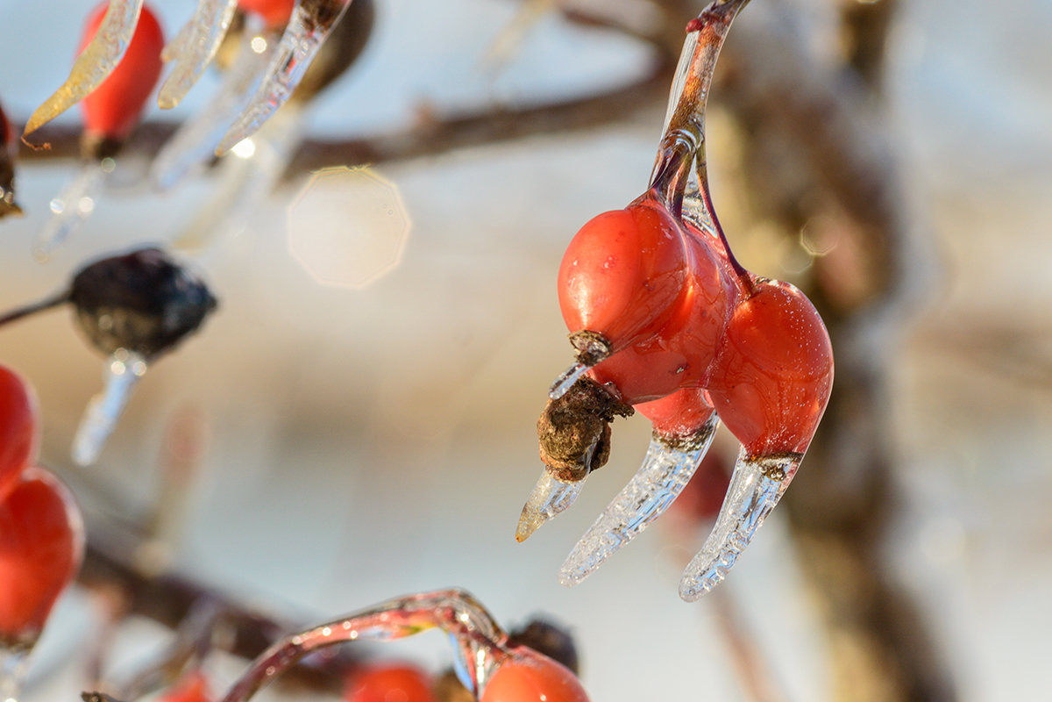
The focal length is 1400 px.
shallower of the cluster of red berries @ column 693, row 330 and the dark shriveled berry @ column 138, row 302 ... cluster of red berries
